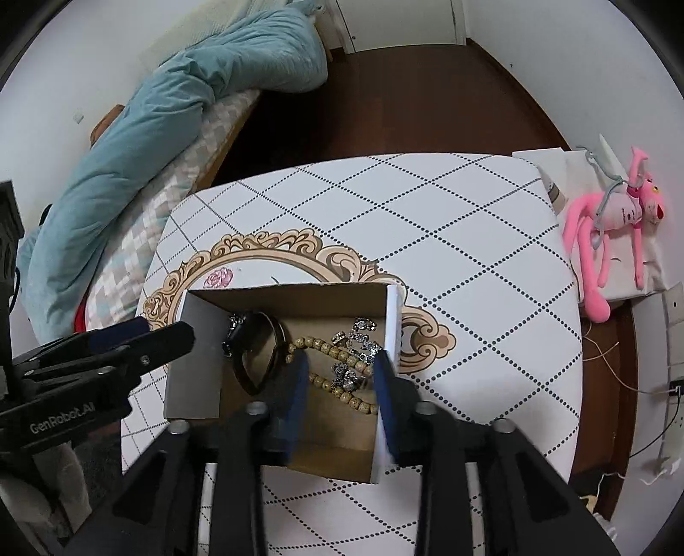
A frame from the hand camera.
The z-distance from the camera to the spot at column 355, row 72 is 123.1 centimeters.
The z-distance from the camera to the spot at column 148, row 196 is 41.1 centimeters.
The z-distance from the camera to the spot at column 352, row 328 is 22.2 centimeters.
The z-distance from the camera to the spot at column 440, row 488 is 4.7 centimeters.
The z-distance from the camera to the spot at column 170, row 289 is 31.8 centimeters.
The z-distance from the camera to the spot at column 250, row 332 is 23.2 centimeters.
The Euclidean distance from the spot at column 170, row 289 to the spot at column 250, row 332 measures 18.5 centimeters.
